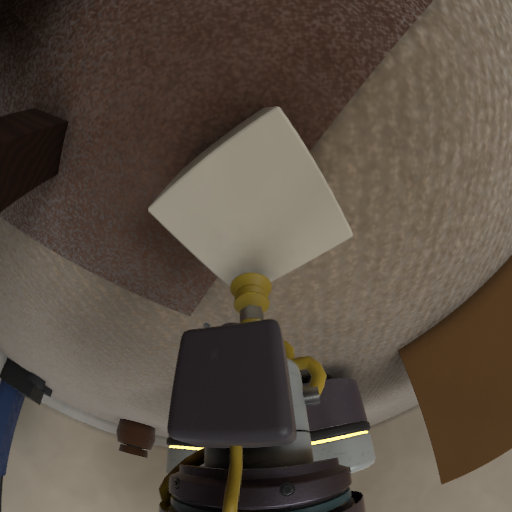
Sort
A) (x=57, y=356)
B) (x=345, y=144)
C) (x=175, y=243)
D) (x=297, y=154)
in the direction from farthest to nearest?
(x=57, y=356) → (x=175, y=243) → (x=345, y=144) → (x=297, y=154)

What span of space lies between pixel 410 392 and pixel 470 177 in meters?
1.16

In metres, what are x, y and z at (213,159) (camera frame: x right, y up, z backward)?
(-0.021, 0.047, -0.102)

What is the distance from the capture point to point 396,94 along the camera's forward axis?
14.5 cm

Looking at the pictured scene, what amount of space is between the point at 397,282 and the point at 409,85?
265 millimetres

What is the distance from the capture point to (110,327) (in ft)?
1.10

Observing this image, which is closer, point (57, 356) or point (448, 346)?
point (448, 346)

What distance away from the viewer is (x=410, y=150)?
0.18m

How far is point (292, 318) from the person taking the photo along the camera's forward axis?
1.066ft

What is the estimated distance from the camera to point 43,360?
0.50 meters

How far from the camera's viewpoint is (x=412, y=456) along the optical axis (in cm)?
102.0

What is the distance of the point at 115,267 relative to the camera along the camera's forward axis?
0.24 m

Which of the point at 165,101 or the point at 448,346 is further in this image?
the point at 448,346

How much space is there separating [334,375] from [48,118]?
68.8 centimetres

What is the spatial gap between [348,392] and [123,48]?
24.43 inches

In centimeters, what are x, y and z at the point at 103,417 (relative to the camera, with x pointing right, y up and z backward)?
(-112.1, -118.7, -108.7)

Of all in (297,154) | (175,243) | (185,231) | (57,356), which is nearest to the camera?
(297,154)

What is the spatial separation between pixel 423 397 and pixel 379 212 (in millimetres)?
432

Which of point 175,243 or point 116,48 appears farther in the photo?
point 175,243

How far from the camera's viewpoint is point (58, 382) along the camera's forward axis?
2.143 ft

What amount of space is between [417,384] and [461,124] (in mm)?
498

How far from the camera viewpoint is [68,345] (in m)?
0.40

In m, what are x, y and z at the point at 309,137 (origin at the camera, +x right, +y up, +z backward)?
(0.045, 0.100, -0.169)
